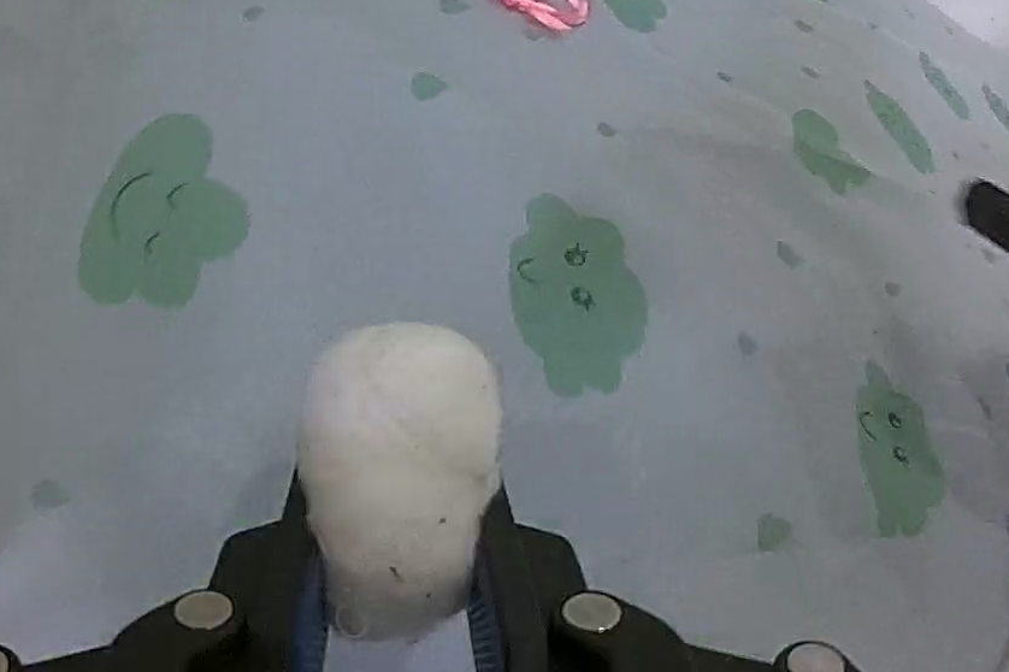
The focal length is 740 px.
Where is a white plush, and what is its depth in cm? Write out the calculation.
Location: (403, 404)
Edge pixels: (301, 481), (499, 481)
Apparent size = 499 − 301 = 198 px
Physical size ≈ 2.8 cm
Distance = focal length × physical size ÷ apparent size = 740 × 2.8 ÷ 198 = 10.5 cm
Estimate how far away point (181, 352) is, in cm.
17.9
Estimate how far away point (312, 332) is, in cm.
19.1
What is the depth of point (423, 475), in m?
0.10
